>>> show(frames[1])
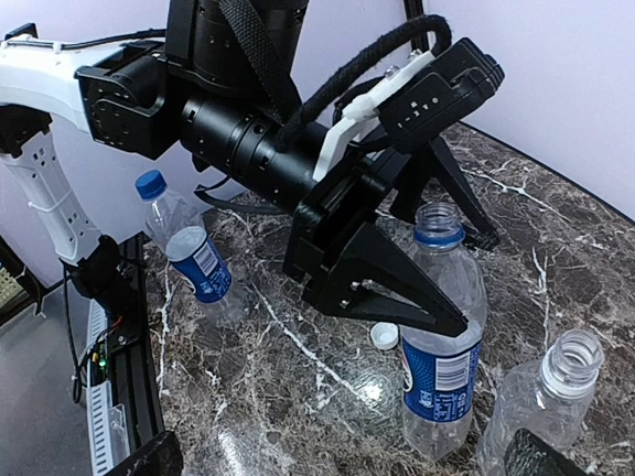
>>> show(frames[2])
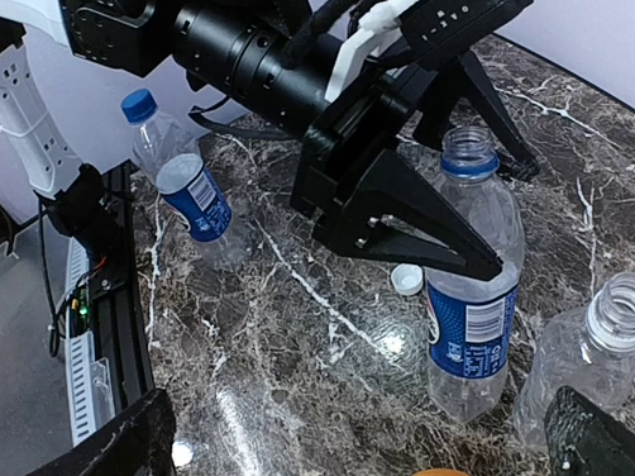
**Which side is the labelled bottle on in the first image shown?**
right

